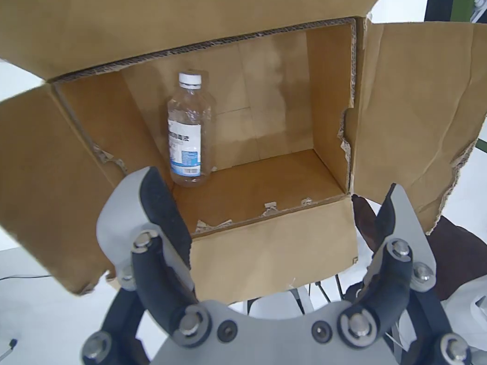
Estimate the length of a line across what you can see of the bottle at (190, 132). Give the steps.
True size ≈ 18.4 cm
Opposite edges: (189, 73), (192, 185)
Size in the image = √((192 − 189)² + (185 − 73)²) = 112 px
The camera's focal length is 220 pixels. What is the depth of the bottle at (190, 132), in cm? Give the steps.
Depth = focal length × true size ÷ size in the image = 220 × 18.4 ÷ 112 = 36.1 cm
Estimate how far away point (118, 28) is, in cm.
15.3
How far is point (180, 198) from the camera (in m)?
0.394
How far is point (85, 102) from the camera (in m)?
0.222
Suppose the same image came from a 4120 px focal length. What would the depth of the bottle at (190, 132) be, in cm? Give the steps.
Depth = focal length × true size ÷ size in the image = 4120 × 18.4 ÷ 112 = 676.9 cm
